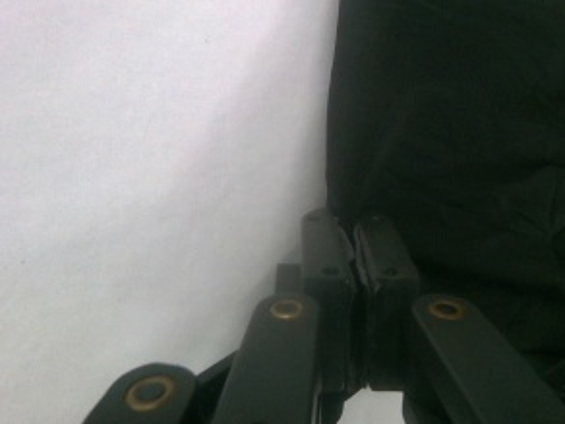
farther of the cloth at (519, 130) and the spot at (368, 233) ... The cloth at (519, 130).
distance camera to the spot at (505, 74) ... 17.2 cm.
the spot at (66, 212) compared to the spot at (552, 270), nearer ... The spot at (66, 212).
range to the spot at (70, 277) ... 11.5 cm.
